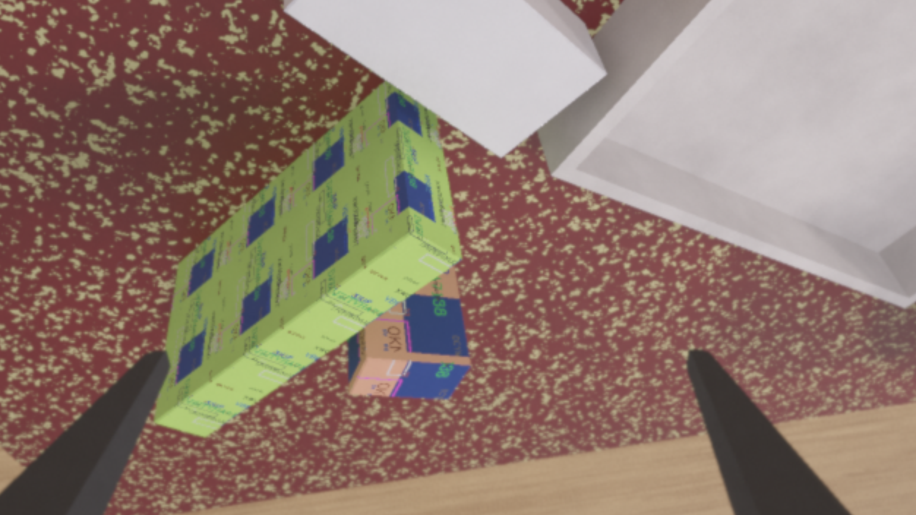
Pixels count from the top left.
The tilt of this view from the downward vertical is 52°.
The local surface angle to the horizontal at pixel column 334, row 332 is 0°.
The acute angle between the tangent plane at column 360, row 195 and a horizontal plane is 90°.
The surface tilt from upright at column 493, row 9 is 90°.
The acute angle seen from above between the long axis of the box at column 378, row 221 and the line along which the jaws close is 41°.
